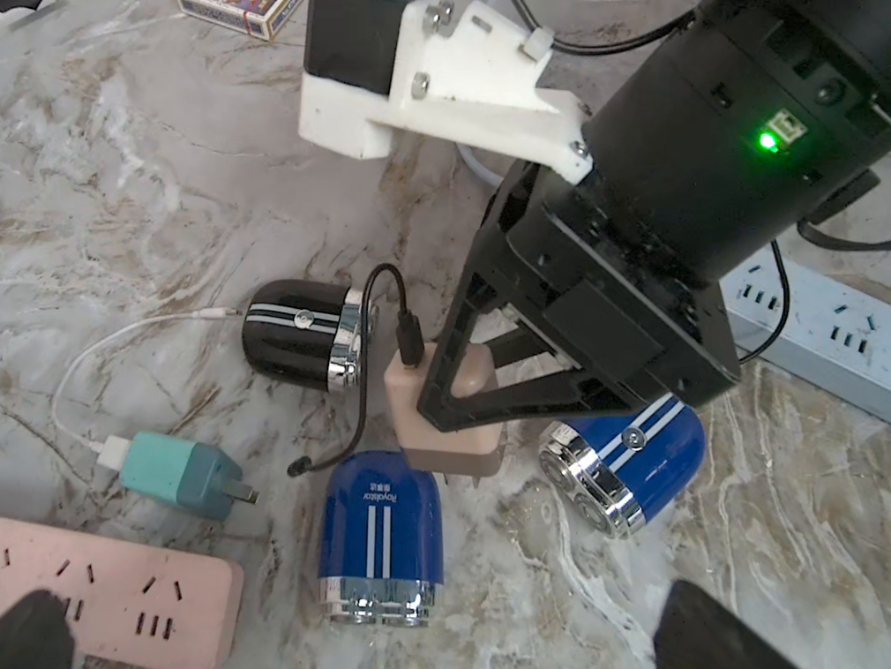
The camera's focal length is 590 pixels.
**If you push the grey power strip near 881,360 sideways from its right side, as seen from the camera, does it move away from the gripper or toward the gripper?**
toward the gripper

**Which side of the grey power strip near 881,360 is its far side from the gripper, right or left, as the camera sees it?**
right

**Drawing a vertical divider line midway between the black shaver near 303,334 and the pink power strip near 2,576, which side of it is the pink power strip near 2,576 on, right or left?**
left

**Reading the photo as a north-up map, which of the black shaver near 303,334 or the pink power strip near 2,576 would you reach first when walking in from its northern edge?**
the black shaver

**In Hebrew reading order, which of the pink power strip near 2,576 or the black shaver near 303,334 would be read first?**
the black shaver

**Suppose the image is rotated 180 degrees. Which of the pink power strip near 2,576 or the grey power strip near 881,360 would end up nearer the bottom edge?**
the grey power strip

